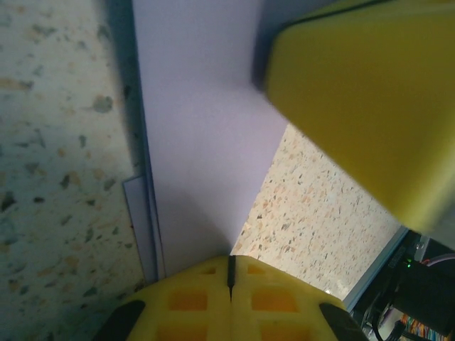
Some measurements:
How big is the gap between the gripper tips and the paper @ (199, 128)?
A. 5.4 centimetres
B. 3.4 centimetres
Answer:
A
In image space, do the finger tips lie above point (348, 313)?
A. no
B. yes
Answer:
B
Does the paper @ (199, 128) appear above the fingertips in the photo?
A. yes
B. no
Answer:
A
